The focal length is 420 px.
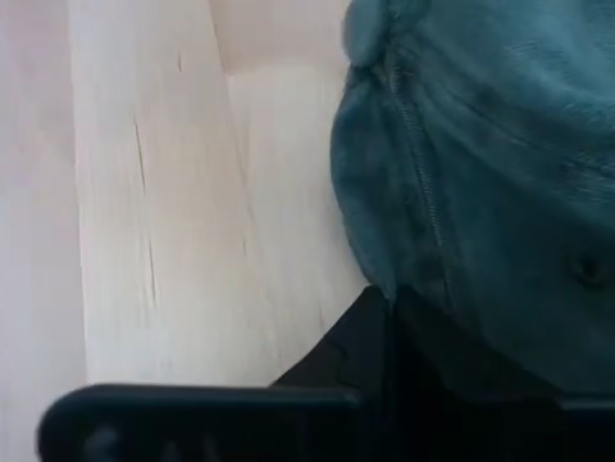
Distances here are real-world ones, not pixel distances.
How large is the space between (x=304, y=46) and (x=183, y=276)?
0.253 feet

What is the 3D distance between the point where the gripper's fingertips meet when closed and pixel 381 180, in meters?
0.034

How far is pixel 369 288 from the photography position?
0.101 m

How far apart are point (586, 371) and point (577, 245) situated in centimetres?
2.9

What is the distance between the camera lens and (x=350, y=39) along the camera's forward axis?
11.7 centimetres

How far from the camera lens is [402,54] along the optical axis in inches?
4.31

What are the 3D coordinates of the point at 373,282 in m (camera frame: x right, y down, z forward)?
(0.016, 0.013, 0.101)

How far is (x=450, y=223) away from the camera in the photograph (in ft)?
0.336

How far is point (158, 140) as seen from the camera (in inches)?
4.42

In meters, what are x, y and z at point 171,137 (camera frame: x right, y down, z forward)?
(-0.036, -0.025, 0.113)

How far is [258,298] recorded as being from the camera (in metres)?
0.098

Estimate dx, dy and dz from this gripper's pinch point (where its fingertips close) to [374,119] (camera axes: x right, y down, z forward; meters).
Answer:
(-0.001, -0.050, 0.004)

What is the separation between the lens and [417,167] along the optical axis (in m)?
0.106

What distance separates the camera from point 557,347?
0.300 feet

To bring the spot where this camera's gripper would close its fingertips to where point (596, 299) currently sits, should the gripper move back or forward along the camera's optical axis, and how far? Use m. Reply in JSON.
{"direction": "back", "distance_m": 0.020}

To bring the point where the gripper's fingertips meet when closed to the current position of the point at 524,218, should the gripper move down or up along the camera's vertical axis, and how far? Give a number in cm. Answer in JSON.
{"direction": "up", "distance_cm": 2.3}

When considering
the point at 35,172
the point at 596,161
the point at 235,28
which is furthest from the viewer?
the point at 235,28

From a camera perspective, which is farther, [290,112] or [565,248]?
[290,112]

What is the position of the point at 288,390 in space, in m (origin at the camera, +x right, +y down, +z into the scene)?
(-0.002, 0.014, 0.036)

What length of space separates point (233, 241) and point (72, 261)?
36 mm

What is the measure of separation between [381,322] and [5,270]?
84 millimetres

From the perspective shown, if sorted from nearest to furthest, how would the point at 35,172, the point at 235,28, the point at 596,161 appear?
the point at 596,161 < the point at 35,172 < the point at 235,28

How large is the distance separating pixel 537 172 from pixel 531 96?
0.017 m

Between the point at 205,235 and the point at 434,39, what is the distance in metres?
0.076

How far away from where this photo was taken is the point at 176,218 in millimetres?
105
